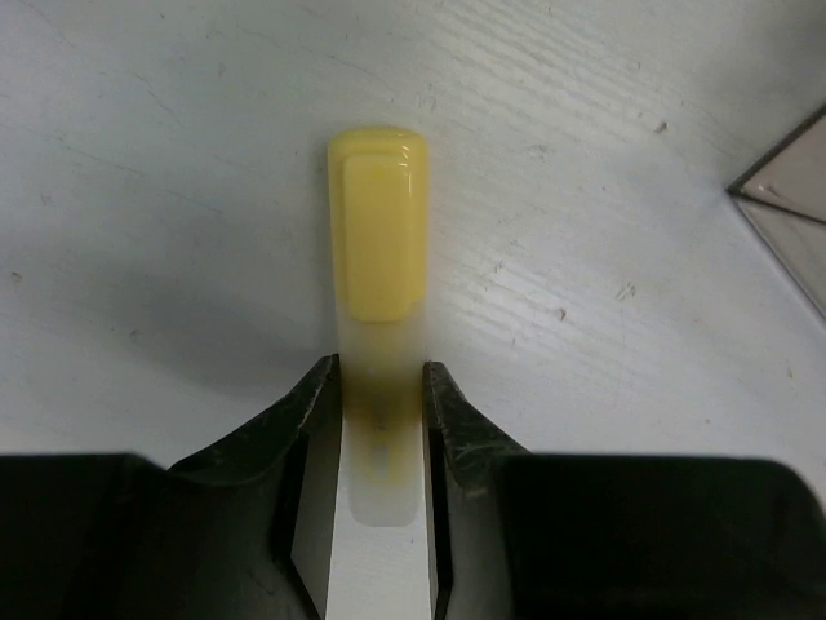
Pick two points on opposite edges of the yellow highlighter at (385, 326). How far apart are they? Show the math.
True size ≈ 2.4 cm
Opposite edges: (338, 326), (423, 326)
Size in the image = 423 - 338 = 85 px
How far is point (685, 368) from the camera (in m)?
0.16
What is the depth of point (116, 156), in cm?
12.8
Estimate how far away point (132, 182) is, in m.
0.13
